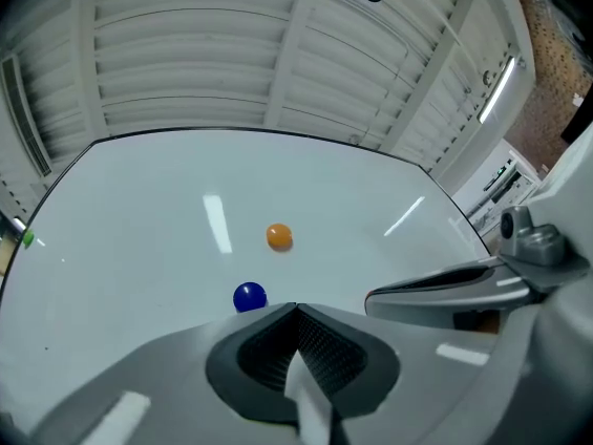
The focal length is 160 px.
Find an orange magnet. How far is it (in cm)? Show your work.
Position in the image: (279, 236)
Opposite edges: (279, 224), (279, 251)
Apparent size = 251 - 224 = 27 px
Actual size ≈ 3.0 cm
Depth = focal length * actual size / apparent size = 160 * 3.0 / 27 = 17.8 cm
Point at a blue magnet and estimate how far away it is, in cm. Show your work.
Position in the image: (250, 296)
Opposite edges: (233, 300), (265, 292)
Apparent size = sqrt((265 - 233)^2 + (300 - 292)^2) = 33 px
Actual size ≈ 2.7 cm
Depth = focal length * actual size / apparent size = 160 * 2.7 / 33 = 13.1 cm
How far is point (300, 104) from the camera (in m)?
1.24
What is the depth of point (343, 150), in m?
0.40
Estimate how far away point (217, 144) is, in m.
0.28
